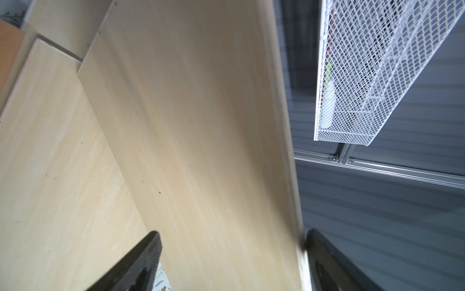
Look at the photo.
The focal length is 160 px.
- So is the pale wooden board at (71, 225) left of the fingers, or right of them?
- Left, judging by the image.
- What left-right and up-down translation of the end effector aligns it with the pale plywood board at (66, 21), leaving depth alone?
- Move the gripper 22.7 cm to the left and 12.9 cm up.
- gripper pushed 9 cm where it points... still short of the pale plywood board at (66, 21)? Write 1 for yes and 0 for no.
- 1
